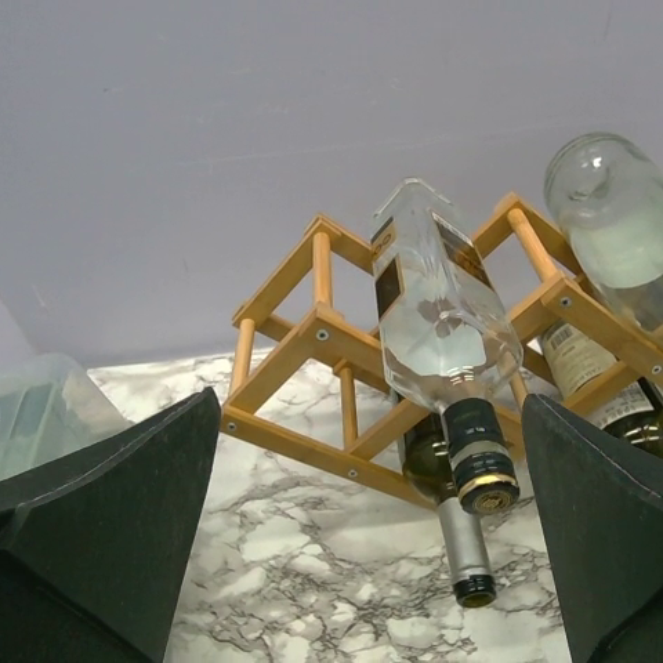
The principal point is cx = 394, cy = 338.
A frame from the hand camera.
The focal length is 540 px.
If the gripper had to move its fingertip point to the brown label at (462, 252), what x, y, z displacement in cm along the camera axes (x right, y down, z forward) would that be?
(5.3, -7.7, 21.8)
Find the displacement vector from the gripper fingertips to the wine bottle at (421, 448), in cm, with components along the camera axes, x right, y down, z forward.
(2.8, 6.5, 26.6)
